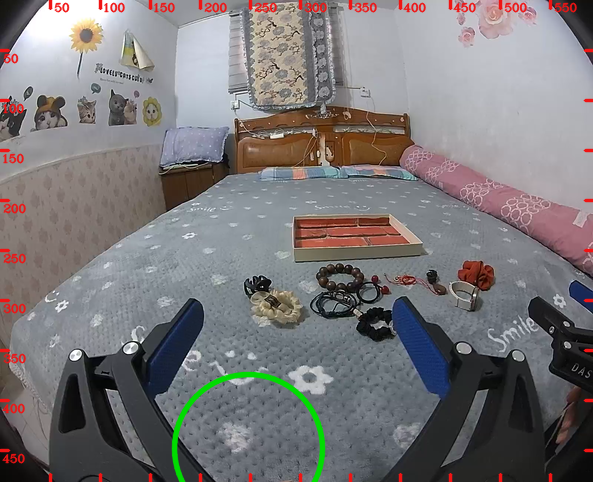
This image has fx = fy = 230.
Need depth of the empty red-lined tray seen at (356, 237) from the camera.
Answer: 64.5 cm
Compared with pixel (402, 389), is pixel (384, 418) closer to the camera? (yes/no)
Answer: yes
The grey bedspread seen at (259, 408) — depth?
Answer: 20.0 cm
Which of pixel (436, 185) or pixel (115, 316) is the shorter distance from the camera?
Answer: pixel (115, 316)
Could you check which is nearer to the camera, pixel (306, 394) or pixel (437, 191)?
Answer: pixel (306, 394)
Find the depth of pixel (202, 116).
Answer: 208.7 cm
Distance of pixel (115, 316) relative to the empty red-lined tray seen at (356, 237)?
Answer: 62.7 cm
